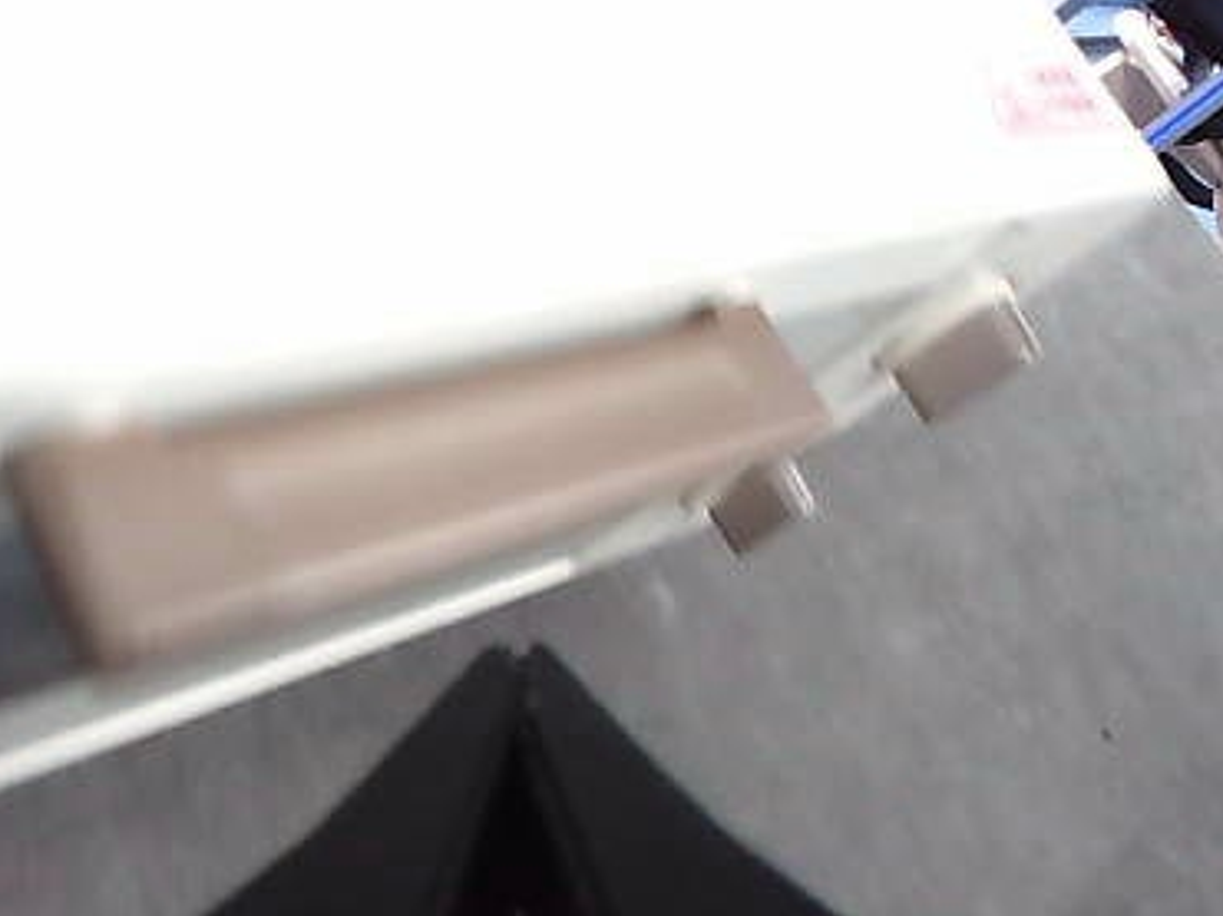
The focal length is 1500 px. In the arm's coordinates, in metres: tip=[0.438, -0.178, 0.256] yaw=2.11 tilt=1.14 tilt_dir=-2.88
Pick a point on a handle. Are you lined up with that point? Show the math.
Handle: at (428, 471)
Where the gripper would land, going straight down: (338, 903)
Error right in the picture ≈ 0.011 m
Error up in the picture ≈ 0.062 m
Picture right, in the arm's axes = (cos(yaw), sin(yaw)) = (cos(2.11), sin(2.11)) = (-0.513, 0.858)
Picture up, in the arm's axes = (-sin(yaw), cos(yaw)) = (-0.858, -0.513)
Move = error right × picture right + error up × picture up = 0.011 × (-0.513, 0.858) + 0.062 × (-0.858, -0.513) = (-0.059, -0.022) m
Goal = tip + move = (0.438, -0.178) + (-0.059, -0.022) = (0.379, -0.200) m
Distance to move = √((-0.059)² + (-0.022)²) = 0.063 m
Lined up (within 0.02 m)? 0.063 ≥ 0.02, so no
